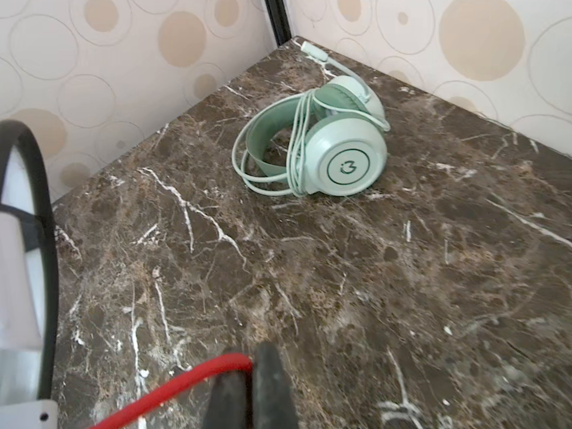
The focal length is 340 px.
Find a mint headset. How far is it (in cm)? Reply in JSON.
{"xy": [336, 154], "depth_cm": 39.4}
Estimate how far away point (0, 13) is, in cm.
53.7
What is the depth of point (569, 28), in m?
0.33
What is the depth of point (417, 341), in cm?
31.9
